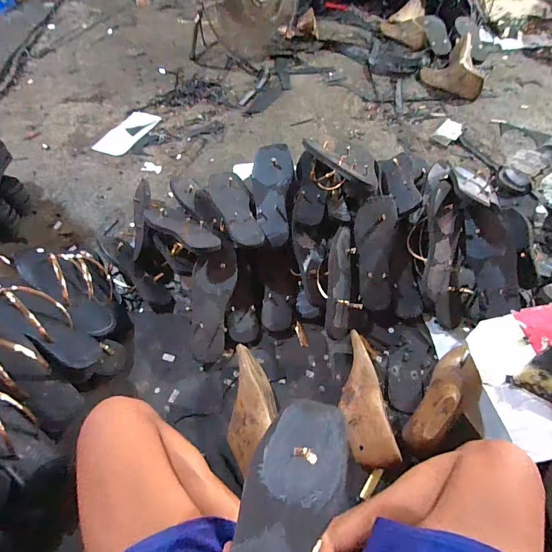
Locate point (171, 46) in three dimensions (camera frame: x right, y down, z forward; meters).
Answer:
(-0.451, -0.989, 1.449)

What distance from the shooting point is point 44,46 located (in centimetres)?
141.2

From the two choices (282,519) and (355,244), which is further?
(355,244)

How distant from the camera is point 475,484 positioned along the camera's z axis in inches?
17.99

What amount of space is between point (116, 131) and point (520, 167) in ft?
4.148

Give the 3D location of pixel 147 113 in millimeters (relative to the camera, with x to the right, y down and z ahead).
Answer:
(-463, -585, 1209)

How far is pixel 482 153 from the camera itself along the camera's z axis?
1065 millimetres

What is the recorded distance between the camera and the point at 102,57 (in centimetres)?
137.9

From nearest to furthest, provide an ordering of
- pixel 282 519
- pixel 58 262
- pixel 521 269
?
pixel 282 519 < pixel 58 262 < pixel 521 269

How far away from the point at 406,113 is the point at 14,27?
5.929 feet

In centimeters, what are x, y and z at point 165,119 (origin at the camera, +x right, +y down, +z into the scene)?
(-39.3, -55.7, 119.7)

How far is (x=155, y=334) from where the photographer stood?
0.710 metres

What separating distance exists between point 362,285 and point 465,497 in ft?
1.260

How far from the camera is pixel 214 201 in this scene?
2.412ft

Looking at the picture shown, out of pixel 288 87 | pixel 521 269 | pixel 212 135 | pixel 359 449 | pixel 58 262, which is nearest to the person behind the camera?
pixel 359 449

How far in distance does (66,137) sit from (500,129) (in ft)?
4.849

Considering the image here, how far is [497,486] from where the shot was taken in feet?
1.462

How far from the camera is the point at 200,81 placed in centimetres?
127.4

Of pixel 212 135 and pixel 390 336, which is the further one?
pixel 212 135

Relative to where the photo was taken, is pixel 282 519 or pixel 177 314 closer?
pixel 282 519

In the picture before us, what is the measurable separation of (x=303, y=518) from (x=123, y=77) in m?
1.547

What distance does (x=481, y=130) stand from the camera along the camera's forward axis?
1142 mm

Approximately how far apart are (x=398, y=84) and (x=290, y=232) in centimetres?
96.1
